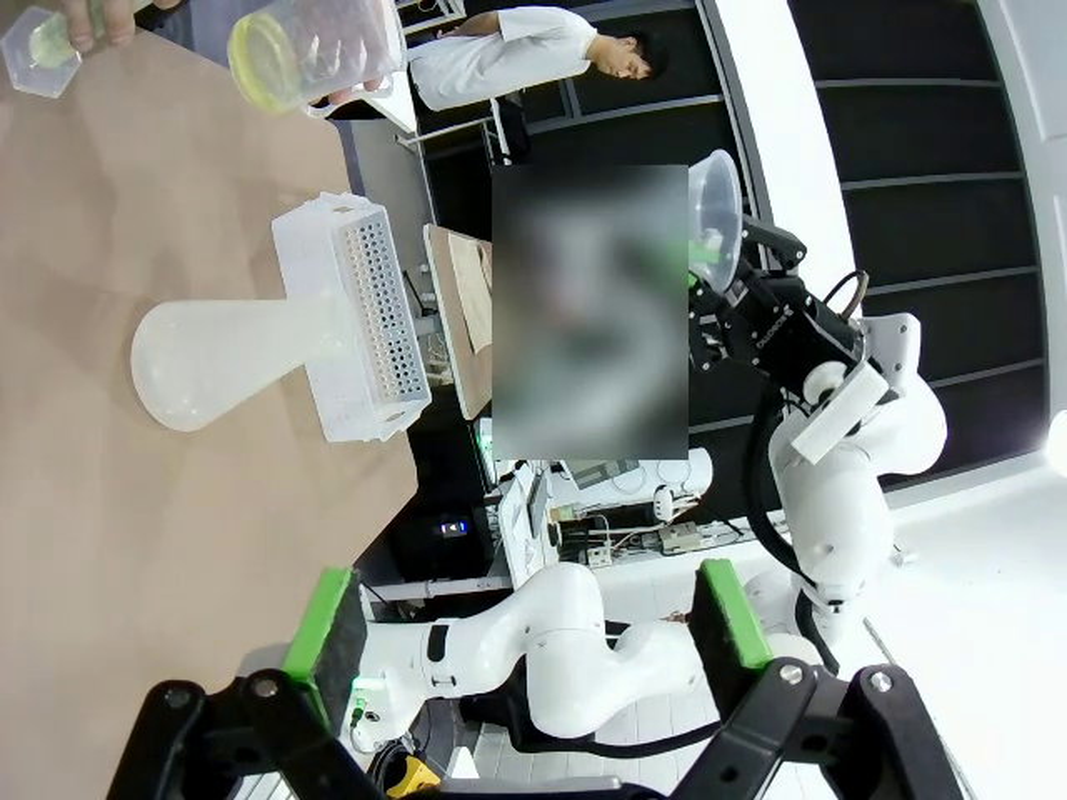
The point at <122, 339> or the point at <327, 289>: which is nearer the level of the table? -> The point at <122, 339>
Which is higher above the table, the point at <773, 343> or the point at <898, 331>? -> The point at <898, 331>
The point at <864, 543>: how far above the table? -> 539 mm
